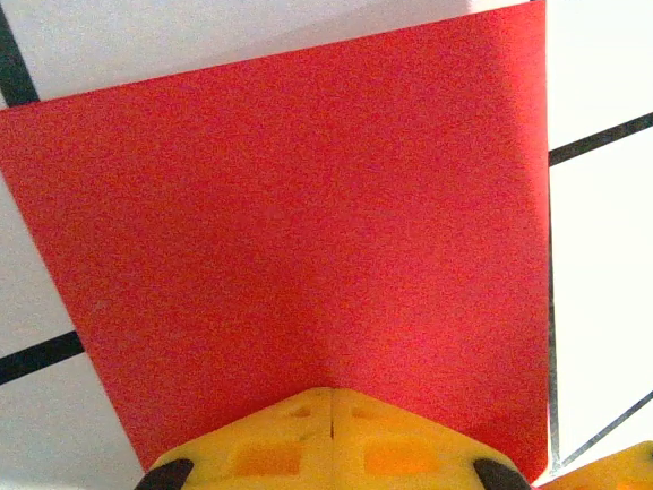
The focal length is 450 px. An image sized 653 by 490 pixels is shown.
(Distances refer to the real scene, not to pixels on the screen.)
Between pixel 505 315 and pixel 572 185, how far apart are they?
38 mm

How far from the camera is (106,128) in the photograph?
0.063 m

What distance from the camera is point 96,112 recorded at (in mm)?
62

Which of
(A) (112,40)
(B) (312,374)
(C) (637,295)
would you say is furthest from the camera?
(C) (637,295)

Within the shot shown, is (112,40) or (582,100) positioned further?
(582,100)

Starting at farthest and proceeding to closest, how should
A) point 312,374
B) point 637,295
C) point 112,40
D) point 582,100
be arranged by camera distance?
point 637,295
point 582,100
point 312,374
point 112,40

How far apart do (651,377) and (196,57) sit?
180 millimetres

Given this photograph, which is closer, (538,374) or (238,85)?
(238,85)

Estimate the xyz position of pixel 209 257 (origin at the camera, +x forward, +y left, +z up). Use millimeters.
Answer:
(74, 19, -2)

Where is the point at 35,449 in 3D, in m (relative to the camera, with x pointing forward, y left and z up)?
(0.069, 0.046, -0.032)

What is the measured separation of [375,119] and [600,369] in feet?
0.383

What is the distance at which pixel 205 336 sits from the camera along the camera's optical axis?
3.03 inches

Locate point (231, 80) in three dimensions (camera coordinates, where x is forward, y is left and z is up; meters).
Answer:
(0.069, 0.015, 0.026)

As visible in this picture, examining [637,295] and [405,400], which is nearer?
[405,400]

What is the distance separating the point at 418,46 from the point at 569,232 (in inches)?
2.71

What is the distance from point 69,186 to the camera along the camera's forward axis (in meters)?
0.063

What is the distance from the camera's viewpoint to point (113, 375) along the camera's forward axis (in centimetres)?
7.1

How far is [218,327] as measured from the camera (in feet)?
0.255

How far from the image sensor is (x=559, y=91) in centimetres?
10.6

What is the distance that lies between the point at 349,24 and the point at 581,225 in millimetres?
85

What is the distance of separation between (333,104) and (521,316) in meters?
0.073

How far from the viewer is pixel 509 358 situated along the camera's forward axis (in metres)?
0.114

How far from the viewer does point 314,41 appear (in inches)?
2.98
